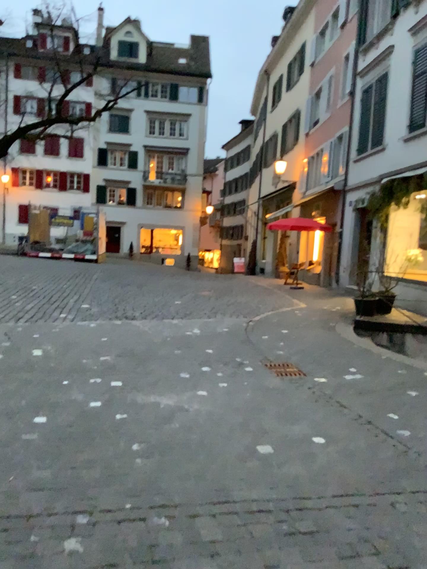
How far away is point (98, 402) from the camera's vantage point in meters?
3.83

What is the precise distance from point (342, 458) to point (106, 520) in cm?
167

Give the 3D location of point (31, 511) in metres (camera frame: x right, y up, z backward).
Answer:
(-0.87, -1.12, -2.24)

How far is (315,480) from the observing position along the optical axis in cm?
280

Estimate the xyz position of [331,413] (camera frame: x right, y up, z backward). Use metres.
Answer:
(1.03, -1.17, -4.03)

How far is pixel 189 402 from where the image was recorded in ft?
13.3

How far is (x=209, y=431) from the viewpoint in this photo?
3430 millimetres

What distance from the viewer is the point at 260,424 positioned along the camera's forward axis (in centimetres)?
366

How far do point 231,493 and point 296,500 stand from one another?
35 centimetres

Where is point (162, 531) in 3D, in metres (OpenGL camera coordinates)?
(-0.23, -1.17, -2.17)

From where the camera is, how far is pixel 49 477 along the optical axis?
2.56 m

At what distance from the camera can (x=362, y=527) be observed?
92.5 inches

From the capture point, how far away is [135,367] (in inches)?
195

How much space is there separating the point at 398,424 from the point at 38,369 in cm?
332

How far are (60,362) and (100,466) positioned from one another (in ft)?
7.52

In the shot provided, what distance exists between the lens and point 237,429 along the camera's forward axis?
3.52 metres
